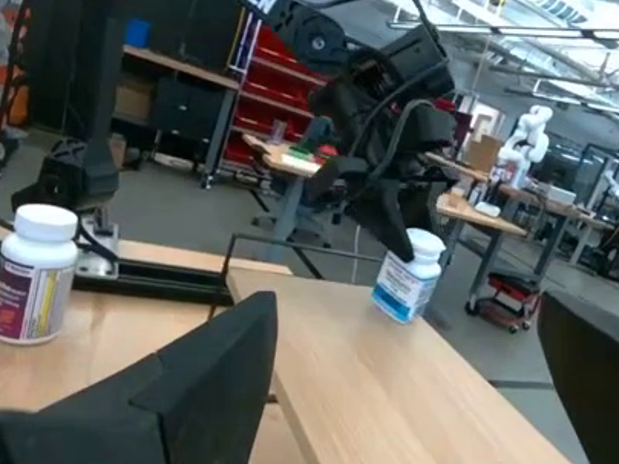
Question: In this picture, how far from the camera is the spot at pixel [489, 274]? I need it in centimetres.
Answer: 352.6 centimetres

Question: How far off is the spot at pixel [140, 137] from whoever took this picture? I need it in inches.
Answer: 165.0 inches

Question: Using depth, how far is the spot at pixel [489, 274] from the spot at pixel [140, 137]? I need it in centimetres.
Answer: 297.9 centimetres

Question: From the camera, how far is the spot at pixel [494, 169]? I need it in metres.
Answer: 3.357 metres

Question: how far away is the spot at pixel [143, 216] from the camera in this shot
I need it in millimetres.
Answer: 3262 millimetres

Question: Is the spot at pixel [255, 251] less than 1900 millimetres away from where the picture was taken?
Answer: No

